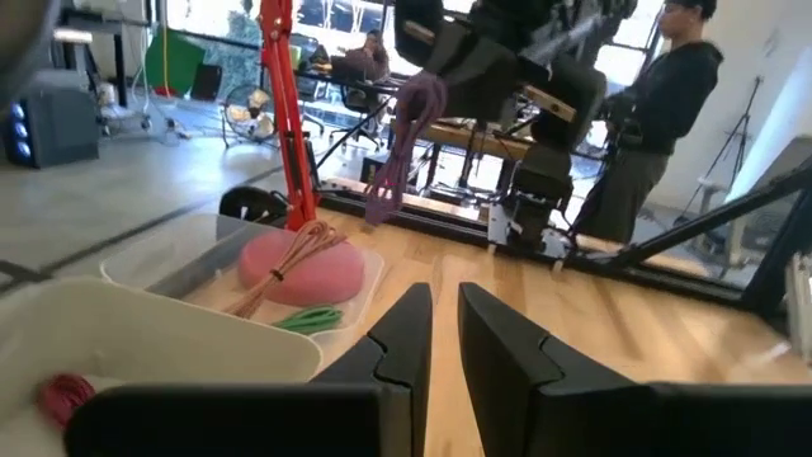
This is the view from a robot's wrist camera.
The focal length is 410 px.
Input: How much left-right adjustment before the fingers are lined up with the white bin at (94, 329)? Answer in inches. Number only. Count right as positive.
Output: -9.2
Input: How far must the end effector move forward until its tips are level with the white bin at (94, 329)? Answer in inches. Number only.
Output: 5.9
